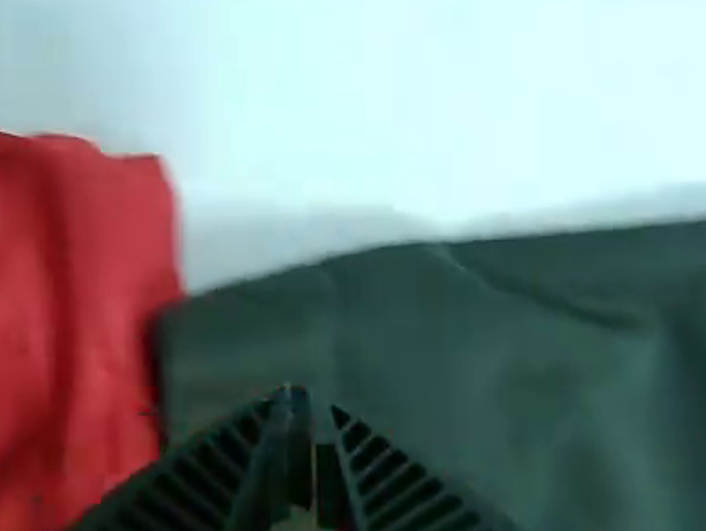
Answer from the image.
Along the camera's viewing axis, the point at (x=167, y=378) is 17 centimeters out.
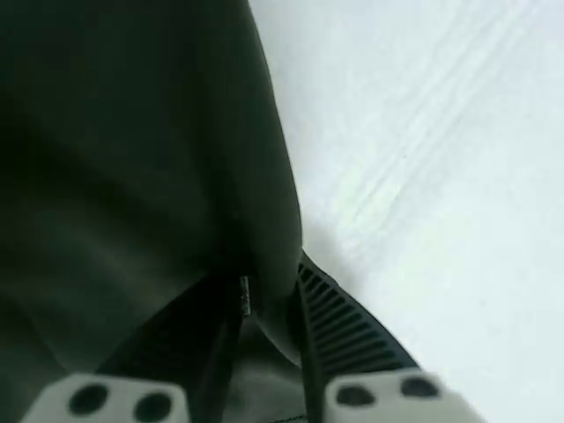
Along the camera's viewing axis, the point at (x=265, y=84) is 12 centimeters out.
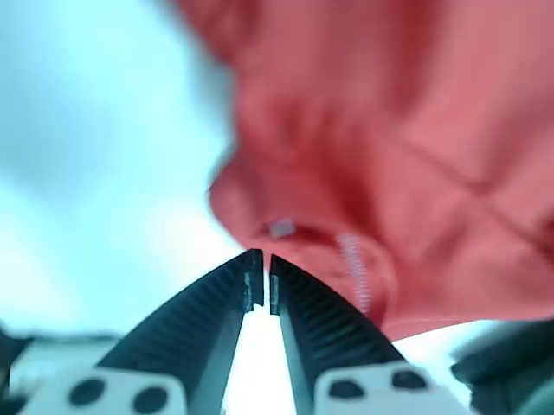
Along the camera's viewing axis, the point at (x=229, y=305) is 11 centimeters out.
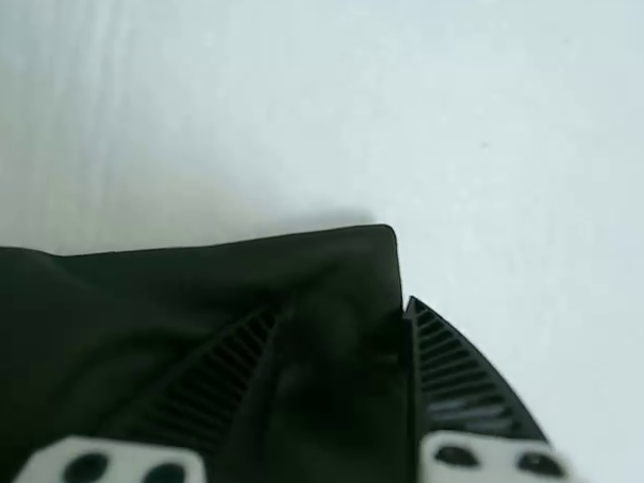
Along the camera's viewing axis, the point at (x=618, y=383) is 15 centimeters out.
